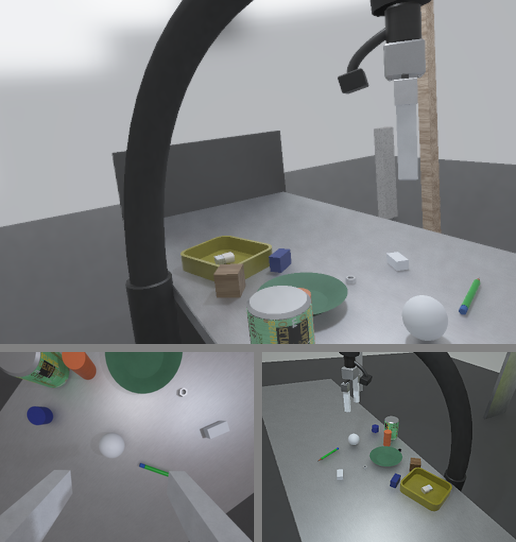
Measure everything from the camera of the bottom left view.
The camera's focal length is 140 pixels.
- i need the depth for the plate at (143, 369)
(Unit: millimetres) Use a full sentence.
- The plate at (143, 369) sits 299 mm from the camera.
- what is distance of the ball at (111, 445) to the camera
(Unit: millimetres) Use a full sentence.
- The distance from the camera to the ball at (111, 445) is 287 mm.
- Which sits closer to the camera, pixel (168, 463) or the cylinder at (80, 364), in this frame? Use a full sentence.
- Between the cylinder at (80, 364) and pixel (168, 463), the nearer to the camera turns out to be the cylinder at (80, 364).
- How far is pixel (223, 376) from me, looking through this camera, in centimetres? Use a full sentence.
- Seen from the camera, pixel (223, 376) lies at a depth of 30.3 cm.
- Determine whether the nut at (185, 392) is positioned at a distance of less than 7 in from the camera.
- No
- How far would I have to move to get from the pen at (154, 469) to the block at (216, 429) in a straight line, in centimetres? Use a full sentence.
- Measured in 3D, the distance from the pen at (154, 469) to the block at (216, 429) is 16.4 cm.
